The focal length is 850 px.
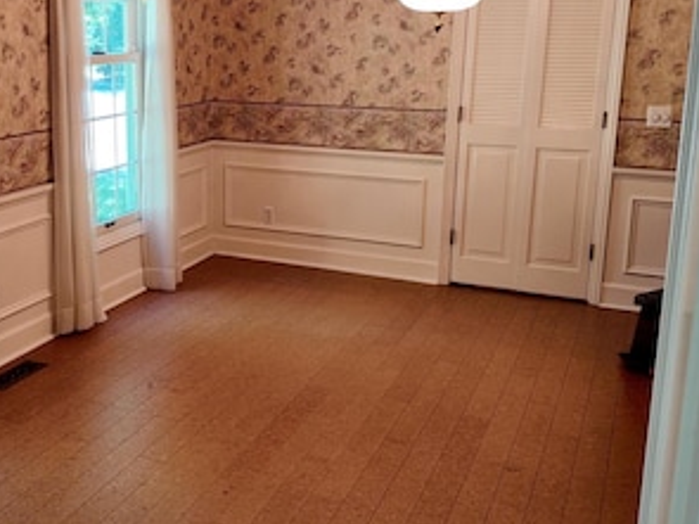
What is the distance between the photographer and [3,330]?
14.1ft

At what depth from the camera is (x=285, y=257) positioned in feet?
21.1

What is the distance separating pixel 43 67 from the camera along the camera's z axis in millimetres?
4322

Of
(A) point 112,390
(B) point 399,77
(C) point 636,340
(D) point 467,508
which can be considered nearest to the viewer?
(D) point 467,508

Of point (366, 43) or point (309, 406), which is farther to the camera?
point (366, 43)

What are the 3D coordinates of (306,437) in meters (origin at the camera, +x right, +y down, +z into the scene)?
(-0.19, 0.76, 3.77)

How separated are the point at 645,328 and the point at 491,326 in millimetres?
901

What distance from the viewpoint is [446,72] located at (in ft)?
18.8

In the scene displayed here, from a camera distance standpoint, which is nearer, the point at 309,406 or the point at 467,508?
the point at 467,508

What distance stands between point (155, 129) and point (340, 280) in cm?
170

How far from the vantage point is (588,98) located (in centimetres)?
551

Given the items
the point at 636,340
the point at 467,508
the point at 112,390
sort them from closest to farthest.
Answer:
the point at 467,508 → the point at 112,390 → the point at 636,340

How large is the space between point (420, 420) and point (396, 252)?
228 centimetres

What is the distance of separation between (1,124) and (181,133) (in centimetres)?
192

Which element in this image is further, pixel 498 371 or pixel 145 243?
pixel 145 243

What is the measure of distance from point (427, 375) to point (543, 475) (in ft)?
3.29

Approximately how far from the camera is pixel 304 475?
346 centimetres

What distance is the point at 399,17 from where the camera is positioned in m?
5.69

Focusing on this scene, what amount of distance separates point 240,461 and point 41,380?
1256 mm

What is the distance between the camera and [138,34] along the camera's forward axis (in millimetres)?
5191

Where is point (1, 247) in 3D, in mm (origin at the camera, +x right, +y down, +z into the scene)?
(-1794, -68, 4197)

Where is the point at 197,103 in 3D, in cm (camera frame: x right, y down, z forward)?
(-109, -115, 605)

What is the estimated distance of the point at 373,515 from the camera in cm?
322
